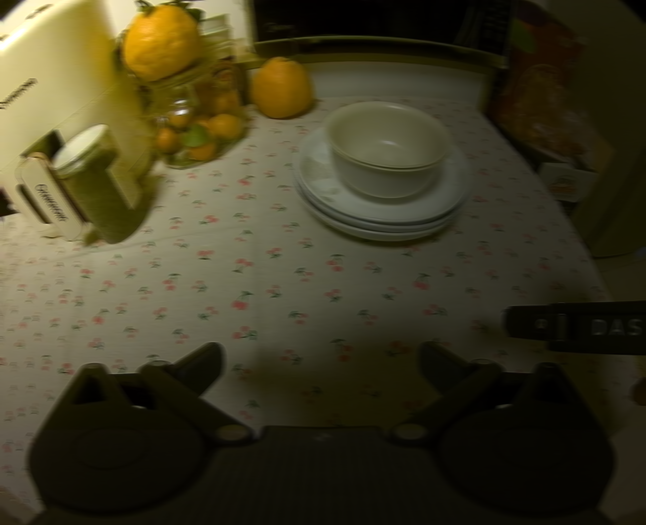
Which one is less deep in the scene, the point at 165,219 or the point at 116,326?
The point at 116,326.
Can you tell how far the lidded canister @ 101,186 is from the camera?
220 mm.
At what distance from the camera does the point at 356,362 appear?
200 mm.
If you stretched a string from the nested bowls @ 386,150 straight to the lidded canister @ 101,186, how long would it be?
278 mm.
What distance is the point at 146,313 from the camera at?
224 mm.
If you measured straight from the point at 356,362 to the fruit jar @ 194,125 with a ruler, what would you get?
309 mm.
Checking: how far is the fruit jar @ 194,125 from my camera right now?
300 mm.
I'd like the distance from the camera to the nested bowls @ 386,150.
268 mm.
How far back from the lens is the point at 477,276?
236 mm.
